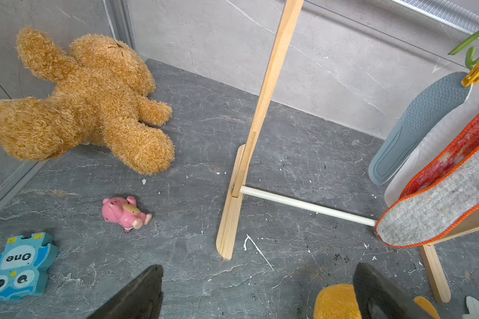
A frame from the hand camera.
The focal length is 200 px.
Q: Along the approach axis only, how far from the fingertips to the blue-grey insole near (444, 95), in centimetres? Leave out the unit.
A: 28.1
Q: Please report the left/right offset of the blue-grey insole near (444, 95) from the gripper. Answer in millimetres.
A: 310 to the right
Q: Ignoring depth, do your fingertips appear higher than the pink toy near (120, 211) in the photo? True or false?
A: False
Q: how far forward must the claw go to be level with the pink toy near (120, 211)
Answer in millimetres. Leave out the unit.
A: 161
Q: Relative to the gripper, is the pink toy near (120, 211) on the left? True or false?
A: True
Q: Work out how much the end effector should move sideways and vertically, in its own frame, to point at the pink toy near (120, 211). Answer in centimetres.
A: 19.7 to the left and 8.9 down
